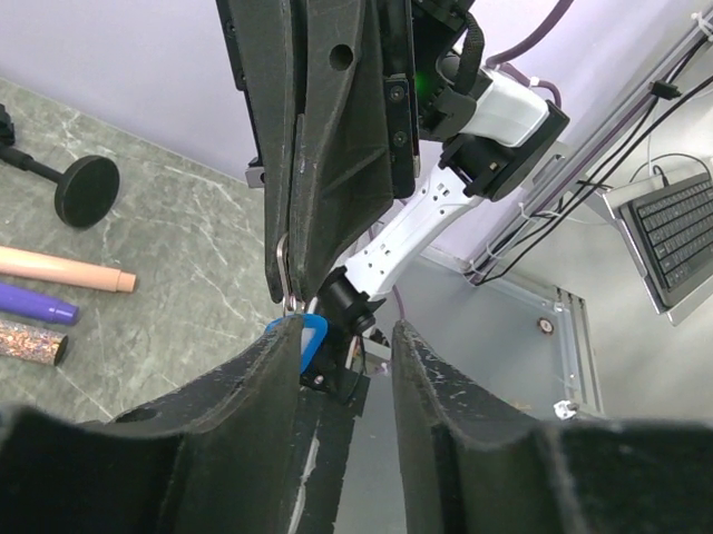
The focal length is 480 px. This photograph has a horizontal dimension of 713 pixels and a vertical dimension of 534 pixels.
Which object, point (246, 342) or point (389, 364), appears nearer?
point (246, 342)

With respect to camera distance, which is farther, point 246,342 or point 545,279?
point 545,279

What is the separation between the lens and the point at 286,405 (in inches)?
5.01

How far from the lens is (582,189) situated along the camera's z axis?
0.775 meters

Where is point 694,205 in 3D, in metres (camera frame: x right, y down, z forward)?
(0.520, -0.095, 0.724)

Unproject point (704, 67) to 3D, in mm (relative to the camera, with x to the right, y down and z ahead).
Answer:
(449, -258, 607)

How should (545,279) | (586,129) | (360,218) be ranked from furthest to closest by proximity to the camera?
(545,279), (586,129), (360,218)

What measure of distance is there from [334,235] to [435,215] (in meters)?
0.428

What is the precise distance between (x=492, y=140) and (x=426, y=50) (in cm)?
27.6

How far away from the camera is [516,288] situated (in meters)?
1.002

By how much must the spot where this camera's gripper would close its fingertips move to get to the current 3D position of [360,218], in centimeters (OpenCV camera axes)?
(0.5, -3.7, 3.8)

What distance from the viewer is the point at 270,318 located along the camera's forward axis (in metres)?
0.740

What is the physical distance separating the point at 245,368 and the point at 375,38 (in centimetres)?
12.9

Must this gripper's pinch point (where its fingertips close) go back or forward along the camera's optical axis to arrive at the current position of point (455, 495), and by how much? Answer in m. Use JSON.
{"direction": "back", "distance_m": 0.096}

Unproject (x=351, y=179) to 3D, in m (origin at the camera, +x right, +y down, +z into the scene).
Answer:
(-0.002, -0.033, 0.181)

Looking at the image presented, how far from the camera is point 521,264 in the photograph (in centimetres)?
110.3

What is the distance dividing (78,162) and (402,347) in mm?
684

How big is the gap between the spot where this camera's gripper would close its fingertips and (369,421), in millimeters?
582

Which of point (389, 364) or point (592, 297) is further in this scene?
point (592, 297)

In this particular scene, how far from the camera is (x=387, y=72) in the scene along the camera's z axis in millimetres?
190

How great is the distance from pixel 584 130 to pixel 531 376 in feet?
1.433

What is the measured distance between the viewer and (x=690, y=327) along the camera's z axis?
4.102 ft

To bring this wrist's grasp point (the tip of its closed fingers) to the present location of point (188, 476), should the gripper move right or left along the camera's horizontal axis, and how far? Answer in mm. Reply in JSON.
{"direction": "left", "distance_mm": 17}

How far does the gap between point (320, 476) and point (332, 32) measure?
22.74 inches

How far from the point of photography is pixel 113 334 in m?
0.635

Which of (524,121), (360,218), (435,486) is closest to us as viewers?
(435,486)

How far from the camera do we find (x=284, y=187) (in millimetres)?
152
